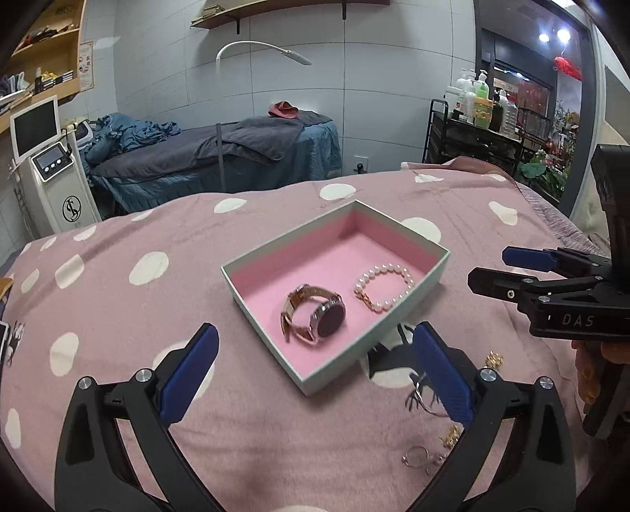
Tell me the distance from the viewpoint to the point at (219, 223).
Approx. 0.380m.

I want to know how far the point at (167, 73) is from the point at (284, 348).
Approx. 2.200m.

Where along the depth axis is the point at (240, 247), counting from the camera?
Approx. 0.332m.

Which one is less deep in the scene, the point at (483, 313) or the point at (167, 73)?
The point at (483, 313).

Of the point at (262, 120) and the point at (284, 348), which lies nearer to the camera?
The point at (284, 348).

